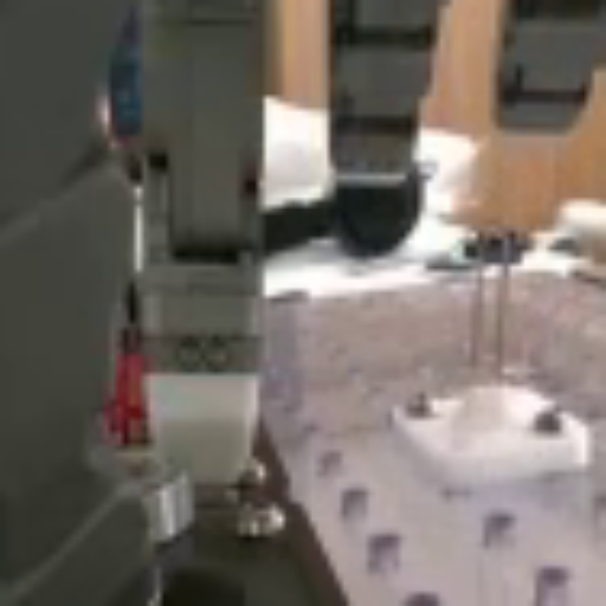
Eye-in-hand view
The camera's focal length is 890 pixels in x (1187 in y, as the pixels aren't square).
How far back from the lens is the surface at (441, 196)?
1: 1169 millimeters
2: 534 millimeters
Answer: 1
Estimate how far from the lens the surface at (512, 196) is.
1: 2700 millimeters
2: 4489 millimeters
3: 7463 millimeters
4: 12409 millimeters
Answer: 1
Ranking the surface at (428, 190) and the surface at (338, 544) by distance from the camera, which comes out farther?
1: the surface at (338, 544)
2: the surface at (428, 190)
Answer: 2
